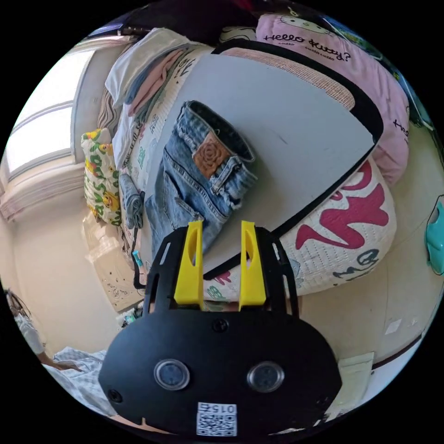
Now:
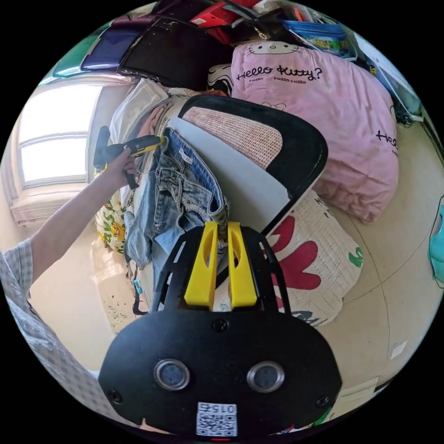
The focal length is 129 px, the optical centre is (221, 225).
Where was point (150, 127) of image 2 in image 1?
[163, 70]
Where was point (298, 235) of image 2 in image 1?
[373, 176]
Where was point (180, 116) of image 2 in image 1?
[215, 53]
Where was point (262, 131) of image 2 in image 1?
[334, 84]
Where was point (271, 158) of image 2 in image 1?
[349, 107]
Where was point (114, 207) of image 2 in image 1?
[105, 174]
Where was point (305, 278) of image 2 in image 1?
[379, 215]
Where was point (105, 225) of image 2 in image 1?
[96, 196]
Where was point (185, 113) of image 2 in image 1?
[224, 51]
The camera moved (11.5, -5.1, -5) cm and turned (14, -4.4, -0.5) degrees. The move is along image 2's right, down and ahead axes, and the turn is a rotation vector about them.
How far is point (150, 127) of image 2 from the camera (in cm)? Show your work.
In image 1: (163, 70)
Lens distortion: too large to triangulate
Estimated depth: about 37.7 cm
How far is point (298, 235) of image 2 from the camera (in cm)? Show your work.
In image 1: (373, 176)
Lens distortion: too large to triangulate
Estimated depth: about 13.2 cm
